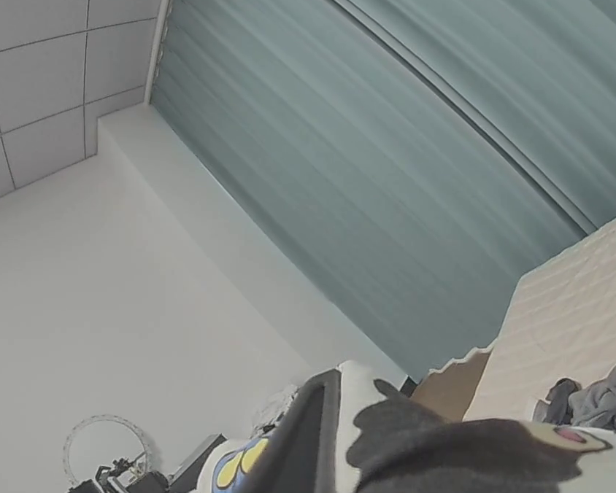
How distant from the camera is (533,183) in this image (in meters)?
1.331

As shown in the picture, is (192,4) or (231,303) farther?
(231,303)

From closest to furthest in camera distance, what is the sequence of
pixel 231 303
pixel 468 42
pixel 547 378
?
1. pixel 547 378
2. pixel 468 42
3. pixel 231 303

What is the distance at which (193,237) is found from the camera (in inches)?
95.78

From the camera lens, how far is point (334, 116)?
1.759m

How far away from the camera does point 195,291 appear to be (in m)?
2.563

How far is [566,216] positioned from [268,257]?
5.942 feet

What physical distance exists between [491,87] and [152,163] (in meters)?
2.235

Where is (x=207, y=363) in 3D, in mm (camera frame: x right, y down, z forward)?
(-636, 753, 2382)

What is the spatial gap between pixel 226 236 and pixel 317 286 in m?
0.690

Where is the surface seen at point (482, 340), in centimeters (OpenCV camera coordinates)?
(93.7, 53.8, 193.8)

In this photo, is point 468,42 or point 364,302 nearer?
point 468,42

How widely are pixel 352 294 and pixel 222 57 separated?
165.0 centimetres

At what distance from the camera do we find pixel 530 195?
1362mm

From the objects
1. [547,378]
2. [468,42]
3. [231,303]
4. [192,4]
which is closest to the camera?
[547,378]

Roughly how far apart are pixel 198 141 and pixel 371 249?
1.467 meters

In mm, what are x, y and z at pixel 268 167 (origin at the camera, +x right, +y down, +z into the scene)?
(-245, -476, 2260)

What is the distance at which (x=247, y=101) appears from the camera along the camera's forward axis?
2084mm

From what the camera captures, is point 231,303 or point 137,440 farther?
point 231,303

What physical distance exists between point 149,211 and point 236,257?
0.736 meters

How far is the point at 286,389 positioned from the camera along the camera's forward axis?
244.6 centimetres

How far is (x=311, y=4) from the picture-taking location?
1.496 m

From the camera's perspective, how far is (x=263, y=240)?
260.7 cm
